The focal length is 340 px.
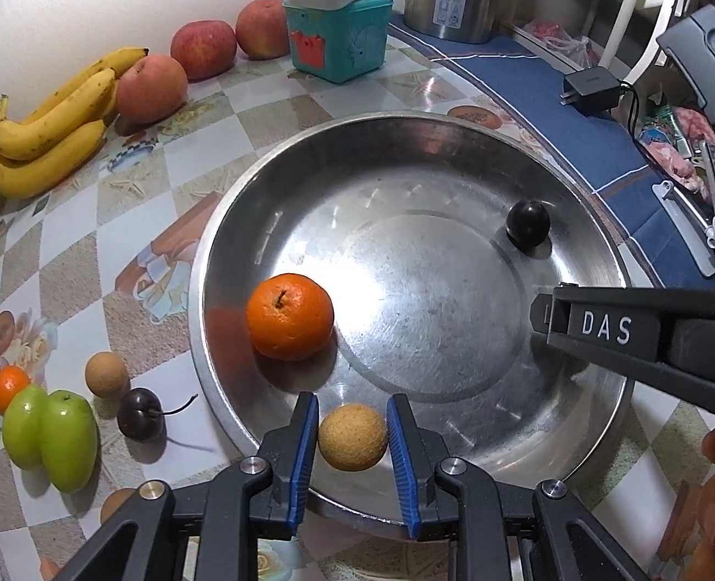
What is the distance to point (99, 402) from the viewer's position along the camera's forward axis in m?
0.14

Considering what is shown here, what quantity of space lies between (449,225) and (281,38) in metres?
0.28

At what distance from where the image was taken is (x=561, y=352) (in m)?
0.16

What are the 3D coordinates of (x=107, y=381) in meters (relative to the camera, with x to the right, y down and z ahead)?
(-0.127, 0.044, 0.131)

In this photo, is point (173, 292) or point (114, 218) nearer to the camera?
point (173, 292)

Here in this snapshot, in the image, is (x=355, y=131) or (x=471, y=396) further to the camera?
(x=355, y=131)

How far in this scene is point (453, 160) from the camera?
0.21 meters

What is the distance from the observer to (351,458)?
0.333ft

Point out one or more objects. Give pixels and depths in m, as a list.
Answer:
- dark plum (528, 222): 0.179 m
- cherry (140, 412): 0.127 m
- small tan longan (352, 444): 0.101 m
- teal box (336, 38): 0.224 m
- steel basin (452, 146): 0.203 m
- charger (591, 90): 0.256 m

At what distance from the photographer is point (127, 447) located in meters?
0.13

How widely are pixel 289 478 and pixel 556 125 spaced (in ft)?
1.17

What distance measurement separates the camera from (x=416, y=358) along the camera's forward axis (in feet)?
0.53

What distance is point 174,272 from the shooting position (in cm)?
17.8

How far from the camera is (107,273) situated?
0.580 feet

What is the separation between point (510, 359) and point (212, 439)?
157mm

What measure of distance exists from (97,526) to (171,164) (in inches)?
10.00

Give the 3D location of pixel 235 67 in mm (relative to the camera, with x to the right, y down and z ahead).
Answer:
(-133, -253, 298)

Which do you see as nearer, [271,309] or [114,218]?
[271,309]
